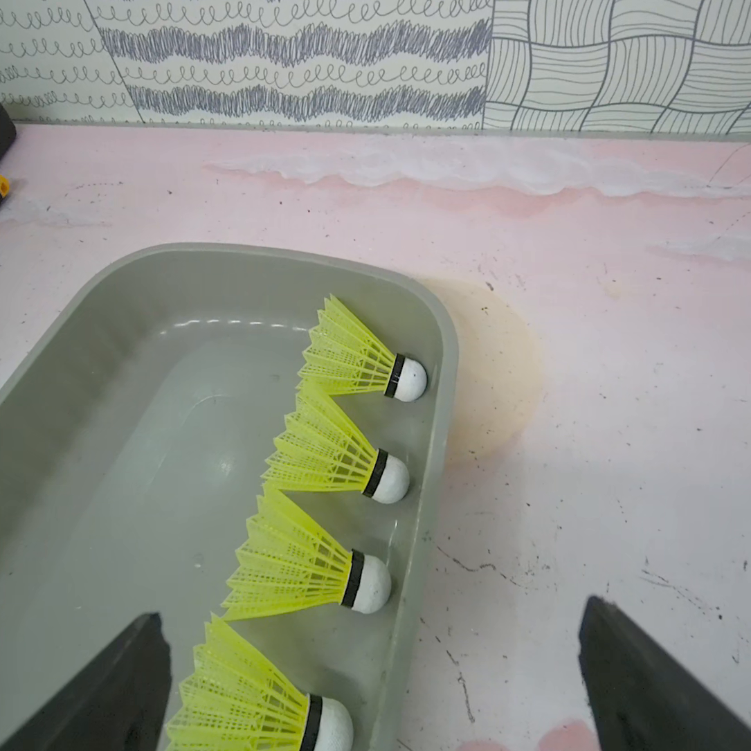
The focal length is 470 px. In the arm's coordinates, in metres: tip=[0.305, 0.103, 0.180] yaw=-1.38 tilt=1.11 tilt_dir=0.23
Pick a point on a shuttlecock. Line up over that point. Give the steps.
Shuttlecock: at (246, 726)
Spot straight below the gripper: (395, 685)
Error right in the image ≈ -0.061 m
Error up in the image ≈ -0.012 m
Image right, in the arm's axes = (cos(yaw), sin(yaw)) = (cos(-1.38), sin(-1.38)) = (0.190, -0.982)
Image up, in the arm's axes = (-sin(yaw), cos(yaw)) = (0.982, 0.190)
Move = error right · image right + error up · image up = -0.061 · (0.190, -0.982) + (-0.012) · (0.982, 0.190) = (-0.023, 0.058) m
Target = tip + move = (0.305, 0.103) + (-0.023, 0.058) = (0.282, 0.161) m
Distance to move = √((-0.023)² + 0.058²) = 0.062 m
Lined up before the move (within 0.02 m)? 0.062 ≥ 0.02, so no
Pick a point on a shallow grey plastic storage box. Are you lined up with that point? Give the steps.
Shallow grey plastic storage box: at (75, 524)
Spot straight below the gripper: (395, 685)
Error right in the image ≈ -0.198 m
Error up in the image ≈ 0.083 m
Image right, in the arm's axes = (cos(yaw), sin(yaw)) = (cos(-1.38), sin(-1.38)) = (0.190, -0.982)
Image up, in the arm's axes = (-sin(yaw), cos(yaw)) = (0.982, 0.190)
Move = error right · image right + error up · image up = -0.198 · (0.190, -0.982) + 0.083 · (0.982, 0.190) = (0.044, 0.210) m
Target = tip + move = (0.305, 0.103) + (0.044, 0.210) = (0.349, 0.313) m
Distance to move = √(0.044² + 0.210²) = 0.215 m
Lined up (within 0.02 m)? 0.215 ≥ 0.02, so no
